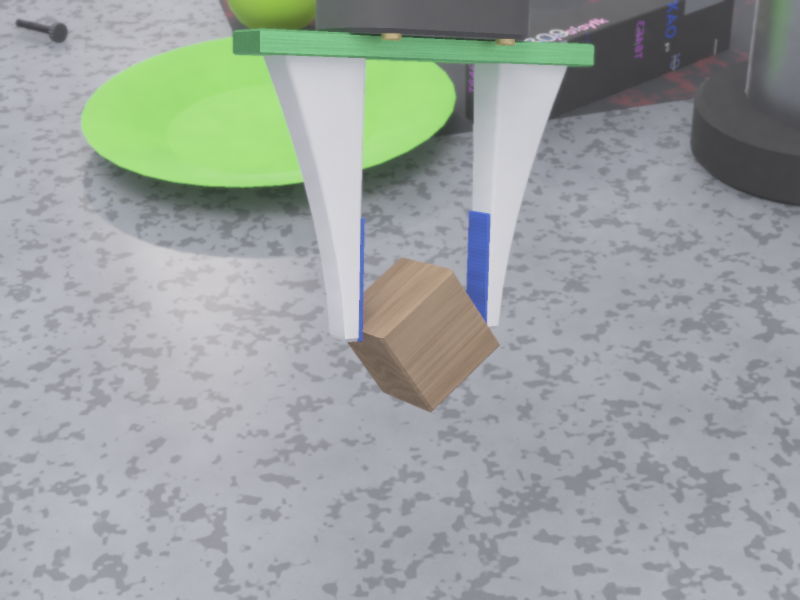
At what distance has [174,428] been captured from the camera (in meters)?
0.534

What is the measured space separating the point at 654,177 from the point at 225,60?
29.6cm

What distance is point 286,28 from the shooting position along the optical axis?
885mm

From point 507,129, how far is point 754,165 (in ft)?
1.190

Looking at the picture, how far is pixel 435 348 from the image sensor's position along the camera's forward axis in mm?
335

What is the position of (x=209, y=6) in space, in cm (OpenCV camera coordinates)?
(-14.3, -22.0, 96.2)

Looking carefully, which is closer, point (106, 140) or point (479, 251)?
point (479, 251)

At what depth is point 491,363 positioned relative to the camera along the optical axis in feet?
1.854

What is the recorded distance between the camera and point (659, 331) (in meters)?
0.581

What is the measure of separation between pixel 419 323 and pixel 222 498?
0.637ft

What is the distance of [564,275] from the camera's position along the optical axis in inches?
24.58

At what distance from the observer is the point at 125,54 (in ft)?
2.908

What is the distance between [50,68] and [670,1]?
16.21 inches

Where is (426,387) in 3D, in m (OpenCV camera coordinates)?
(0.007, 0.023, 0.335)

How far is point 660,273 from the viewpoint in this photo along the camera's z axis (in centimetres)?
62.3

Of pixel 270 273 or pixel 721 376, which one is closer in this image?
pixel 721 376

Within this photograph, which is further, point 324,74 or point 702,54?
point 702,54
